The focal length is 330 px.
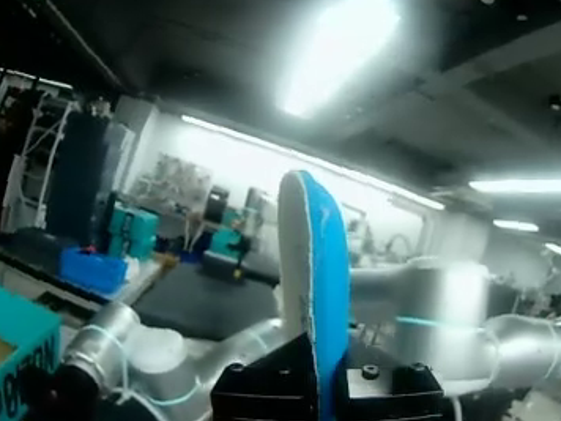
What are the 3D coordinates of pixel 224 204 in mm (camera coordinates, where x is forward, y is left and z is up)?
(6384, 1083, 122)

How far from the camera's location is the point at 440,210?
20.731ft

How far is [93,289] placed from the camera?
1.338m

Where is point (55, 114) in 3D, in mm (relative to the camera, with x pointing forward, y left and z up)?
(3364, 2865, 1190)

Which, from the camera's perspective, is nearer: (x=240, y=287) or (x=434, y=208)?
(x=240, y=287)

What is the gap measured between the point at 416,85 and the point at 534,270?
195.33 inches

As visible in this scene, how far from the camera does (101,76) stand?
5346 mm

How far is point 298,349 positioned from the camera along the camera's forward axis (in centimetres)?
9.5

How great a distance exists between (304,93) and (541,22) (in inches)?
104.99

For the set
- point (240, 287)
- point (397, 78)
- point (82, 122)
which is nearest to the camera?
point (82, 122)

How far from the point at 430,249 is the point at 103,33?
7.201 meters

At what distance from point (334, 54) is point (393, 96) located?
1.376 m

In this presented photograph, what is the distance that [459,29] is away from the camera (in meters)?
2.272

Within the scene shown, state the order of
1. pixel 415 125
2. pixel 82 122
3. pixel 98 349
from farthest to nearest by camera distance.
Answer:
1. pixel 415 125
2. pixel 82 122
3. pixel 98 349

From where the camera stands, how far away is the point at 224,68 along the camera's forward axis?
494.5 centimetres

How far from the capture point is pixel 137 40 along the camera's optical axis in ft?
14.625

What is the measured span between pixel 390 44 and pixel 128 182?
210.56 inches

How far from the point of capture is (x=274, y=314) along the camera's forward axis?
1.824 m

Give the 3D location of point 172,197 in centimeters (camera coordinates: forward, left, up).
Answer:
(637.4, 214.9, 25.2)

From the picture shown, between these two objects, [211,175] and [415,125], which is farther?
[211,175]

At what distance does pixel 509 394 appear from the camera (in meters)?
1.626

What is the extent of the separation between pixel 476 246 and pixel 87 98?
8460mm

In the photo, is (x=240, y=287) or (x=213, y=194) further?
(x=213, y=194)
